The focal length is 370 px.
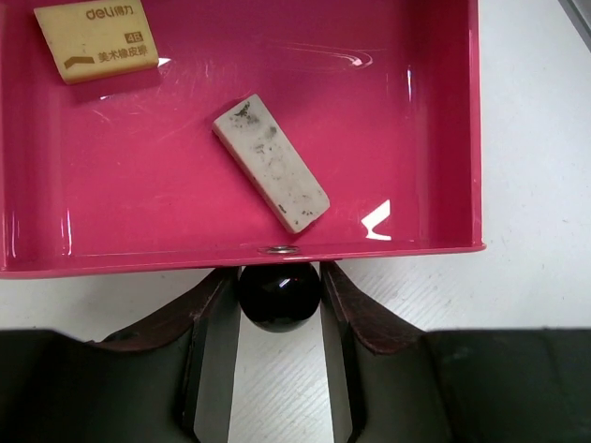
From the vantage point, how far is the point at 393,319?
0.09 m

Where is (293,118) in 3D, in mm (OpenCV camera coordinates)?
(-1, -44, 155)

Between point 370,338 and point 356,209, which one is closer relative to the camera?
point 370,338

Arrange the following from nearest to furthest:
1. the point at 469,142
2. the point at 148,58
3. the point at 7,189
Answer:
1. the point at 7,189
2. the point at 148,58
3. the point at 469,142

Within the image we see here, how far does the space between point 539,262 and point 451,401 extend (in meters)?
0.30

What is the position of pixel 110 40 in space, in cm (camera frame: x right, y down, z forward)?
(-6.2, -6.1, 12.3)

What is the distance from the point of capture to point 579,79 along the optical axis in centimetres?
32.5

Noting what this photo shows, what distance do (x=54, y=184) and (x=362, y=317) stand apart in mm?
110

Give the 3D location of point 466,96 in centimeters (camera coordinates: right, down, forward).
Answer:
(7.1, -5.2, 15.2)

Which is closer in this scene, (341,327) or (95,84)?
(341,327)

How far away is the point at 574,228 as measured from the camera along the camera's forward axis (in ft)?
0.97

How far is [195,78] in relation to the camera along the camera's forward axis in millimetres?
142

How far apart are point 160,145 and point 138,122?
1.1 centimetres

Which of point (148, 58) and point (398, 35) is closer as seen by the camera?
point (148, 58)

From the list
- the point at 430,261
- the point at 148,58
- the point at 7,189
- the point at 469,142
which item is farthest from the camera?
the point at 430,261

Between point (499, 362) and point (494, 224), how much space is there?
269 mm

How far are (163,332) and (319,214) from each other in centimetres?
8.5

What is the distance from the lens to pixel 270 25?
0.502 feet

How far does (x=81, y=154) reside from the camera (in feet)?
0.42

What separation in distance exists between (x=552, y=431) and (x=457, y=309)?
0.787 feet

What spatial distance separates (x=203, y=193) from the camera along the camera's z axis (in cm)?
14.3

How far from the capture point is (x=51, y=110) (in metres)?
0.12

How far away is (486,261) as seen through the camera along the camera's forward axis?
26.1 centimetres
